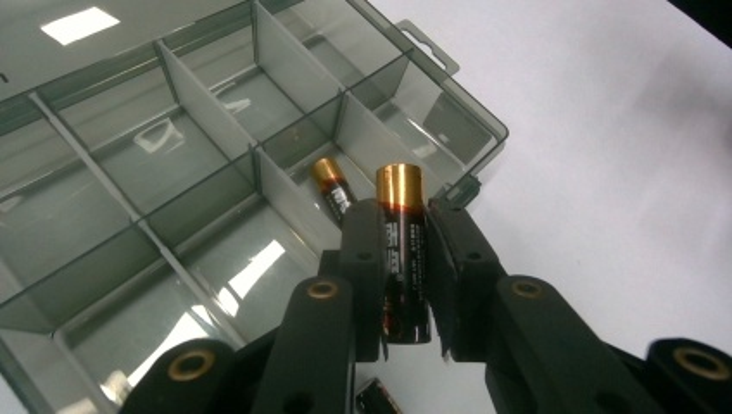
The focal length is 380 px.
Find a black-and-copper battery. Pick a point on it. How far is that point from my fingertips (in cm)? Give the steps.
Where the fingertips would meet: at (398, 232), depth ≈ 11.4 cm
Black-and-copper battery: at (397, 176), depth ≈ 9.3 cm
Forward = object depth - fingertip depth = 9.3 - 11.4 = -2.1 cm
Right of the fingertips ≈ -0.2 cm
Down from the fingertips ≈ -1.5 cm
Straight-line distance = sqrt(forward^2 + right^2 + down^2) = sqrt((-2.1)^2 + (-0.2)^2 + (-1.5)^2) = 2.6 cm
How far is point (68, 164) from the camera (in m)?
0.164
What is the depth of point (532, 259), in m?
0.202
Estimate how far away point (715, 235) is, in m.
0.242
